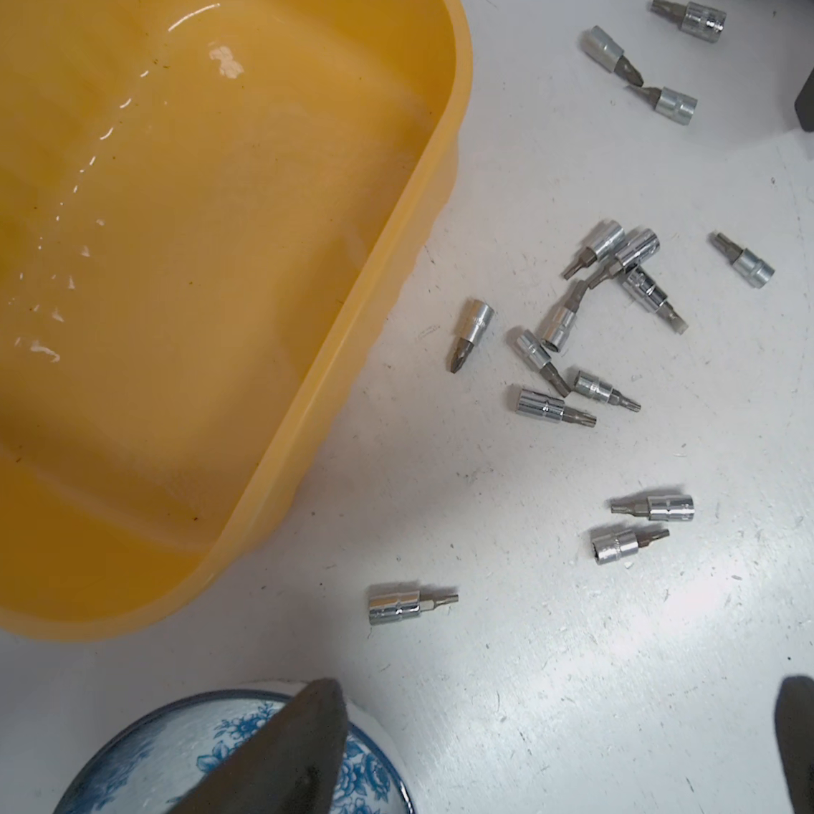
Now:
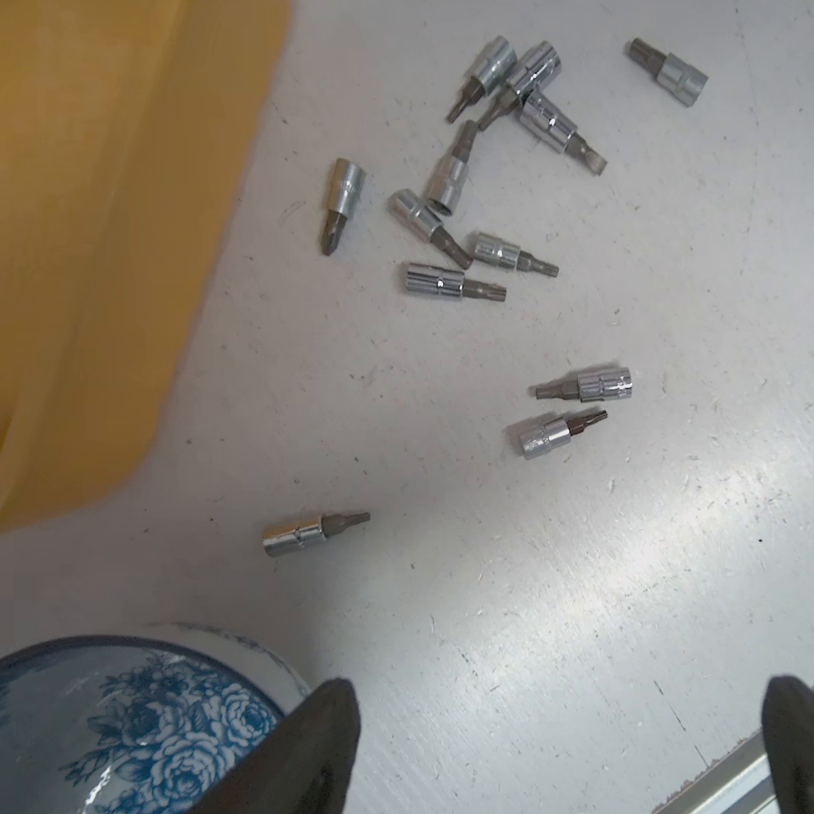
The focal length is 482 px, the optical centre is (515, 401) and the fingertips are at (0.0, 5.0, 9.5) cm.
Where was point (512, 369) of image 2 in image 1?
[592, 483]
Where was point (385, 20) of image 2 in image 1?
[522, 193]
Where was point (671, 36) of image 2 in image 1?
[747, 234]
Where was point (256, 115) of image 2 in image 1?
[413, 257]
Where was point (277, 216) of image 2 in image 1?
[415, 335]
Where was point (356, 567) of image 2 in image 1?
[438, 642]
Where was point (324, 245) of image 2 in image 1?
[451, 364]
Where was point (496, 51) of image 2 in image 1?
[610, 231]
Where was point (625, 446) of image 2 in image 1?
[680, 561]
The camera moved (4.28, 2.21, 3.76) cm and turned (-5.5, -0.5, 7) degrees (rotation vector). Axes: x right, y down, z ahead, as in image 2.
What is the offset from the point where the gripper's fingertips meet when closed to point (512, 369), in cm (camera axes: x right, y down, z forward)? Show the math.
Match in image 1: (592, 483)
Lens distortion: small
Without the rotation = (592, 483) rotated by (5.5, 0.5, -7) degrees = (602, 426)
Shift in x = 602 - 512 = 90 px
Pixels from centre = 602 - 515 = 87 px
Depth = (focal length · move right - pixels from centre · move ahead) / shift = (482 · 4.28 - 87 · 3.76) / 90 = (2062.96 - 327.12) / 90 = 1735.84 / 90 = 19.3 cm
Right of the camera = (x - centre x) · depth / focal length = (512 - 515) · 19.3 / 482 = -0.1 cm
Down from the camera = (y - centre y) · depth / focal length = (369 - 401) · 19.3 / 482 = -1.3 cm
Offset = (right, down, depth) - fingertips = (-0.1, -1.3, 19.3) - (0.0, 5.0, 9.5) = (-0.1, -6.3, 9.8) cm
Between the fingers? no
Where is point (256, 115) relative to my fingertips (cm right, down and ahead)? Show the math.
Match in image 1: (413, 257)
Lens distortion: small
Without the rotation = (413, 257) rotated by (5.5, 0.5, -7) degrees = (394, 219)
Shift in x = 394 - 256 = 138 px
Pixels from centre = 394 - 515 = -121 px
Depth = (focal length · move right - pixels from centre · move ahead) / shift = (482 · 4.28 - (-121) · 3.76) / 138 = (2062.96 - (-454.96)) / 138 = 2517.92 / 138 = 18.2 cm
Right of the camera ≈ -9.8 cm
Down from the camera ≈ -10.1 cm
Offset = (right, down, depth) - fingertips = (-9.8, -10.1, 18.2) - (0.0, 5.0, 9.5) = (-9.8, -15.1, 8.7) cm
Between the fingers? no
